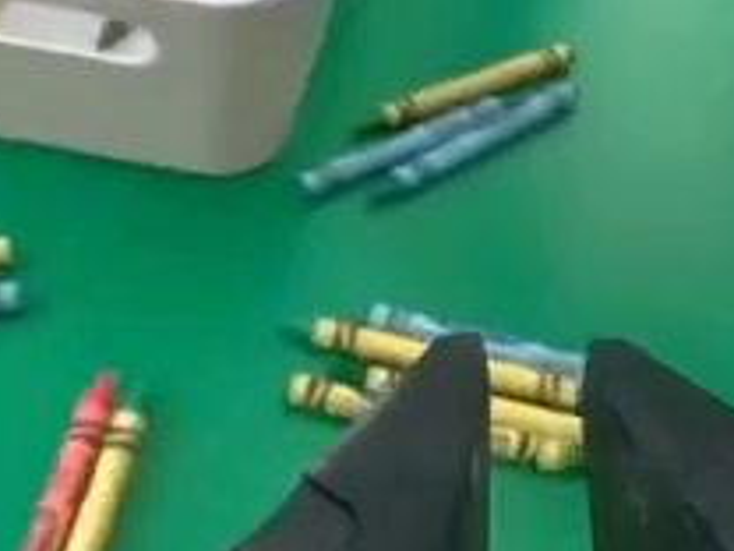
the depth at point 704,256 (cm)? Reply in plain English.
=> Roughly 36.9 centimeters.
I'd like the distance from the camera to point 679,26. Give it in cm. Reply in plain English.
=> 43.7 centimeters from the camera.
Which has the larger distance to the camera, point 8,157 or point 234,411? Reply in plain English.
=> Point 8,157 sits farther back.
Checking: how far is point 340,157 from my camera right now (cm)? Reply in plain English.
=> Around 38.5 centimeters.
